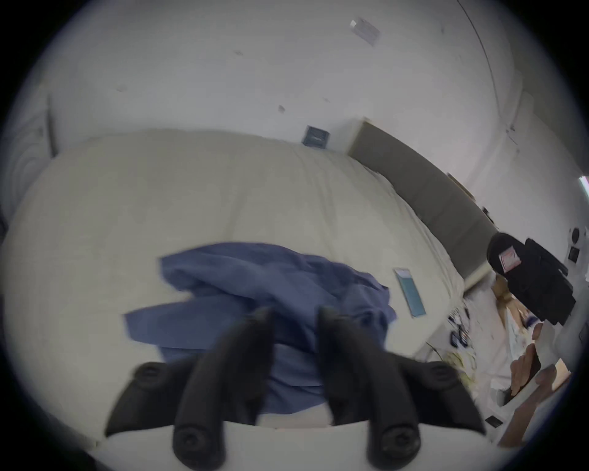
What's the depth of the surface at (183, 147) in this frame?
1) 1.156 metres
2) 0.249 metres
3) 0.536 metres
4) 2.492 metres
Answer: 3)
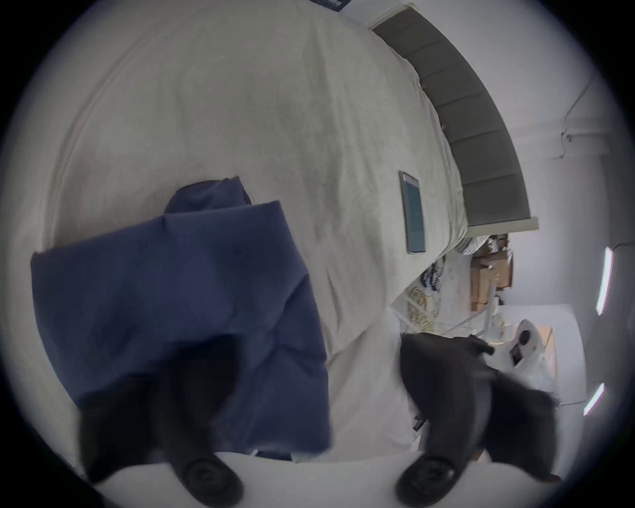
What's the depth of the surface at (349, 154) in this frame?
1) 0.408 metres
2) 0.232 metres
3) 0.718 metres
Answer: 2)
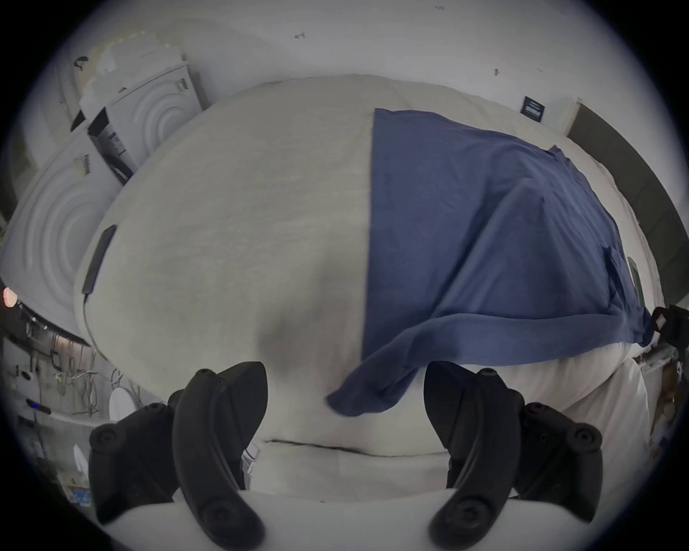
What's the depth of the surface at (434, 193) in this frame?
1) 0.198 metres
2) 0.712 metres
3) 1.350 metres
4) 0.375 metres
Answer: 1)
